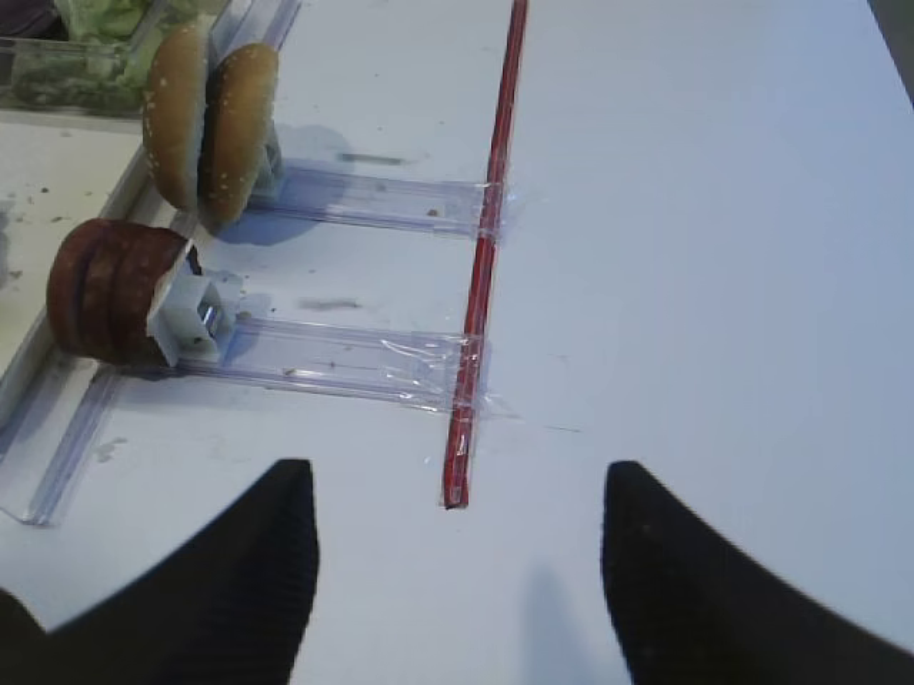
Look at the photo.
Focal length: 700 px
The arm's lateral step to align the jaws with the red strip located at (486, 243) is 16 millimeters to the right.
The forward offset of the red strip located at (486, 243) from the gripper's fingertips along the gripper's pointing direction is 274 millimeters.
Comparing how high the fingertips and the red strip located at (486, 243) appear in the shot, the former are lower.
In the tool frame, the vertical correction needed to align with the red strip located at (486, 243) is 27 millimeters down.
